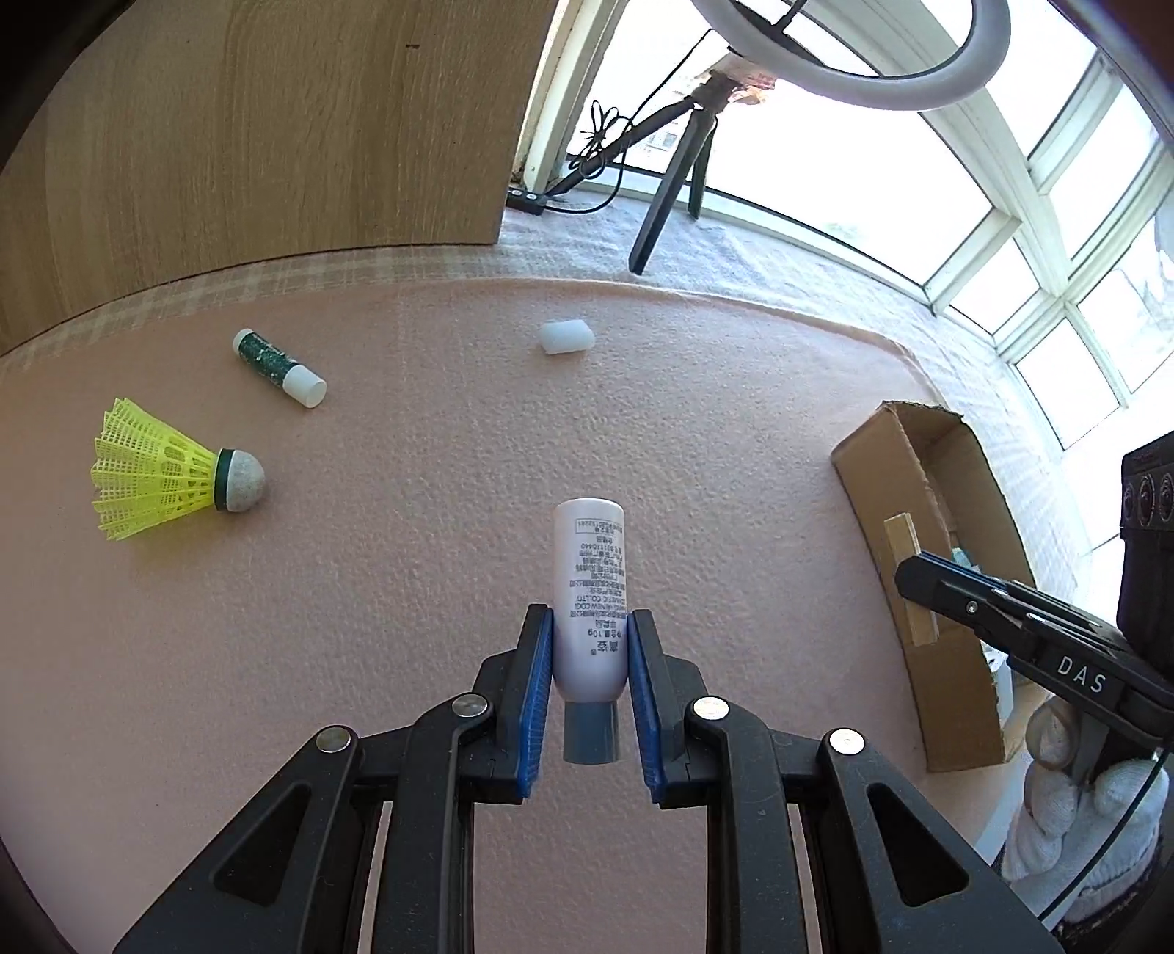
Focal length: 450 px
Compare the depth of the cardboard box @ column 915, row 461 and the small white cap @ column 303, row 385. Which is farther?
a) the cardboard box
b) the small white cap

a)

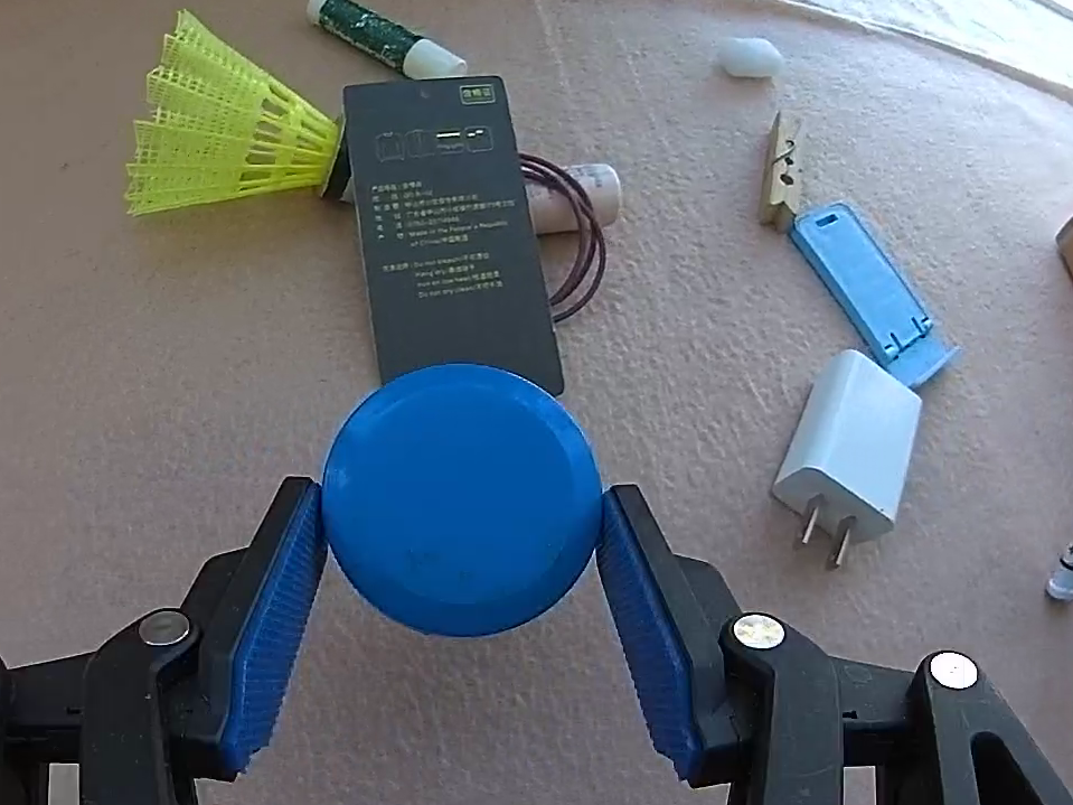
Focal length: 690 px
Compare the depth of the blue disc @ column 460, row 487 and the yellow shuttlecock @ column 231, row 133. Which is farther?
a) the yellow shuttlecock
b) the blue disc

a)

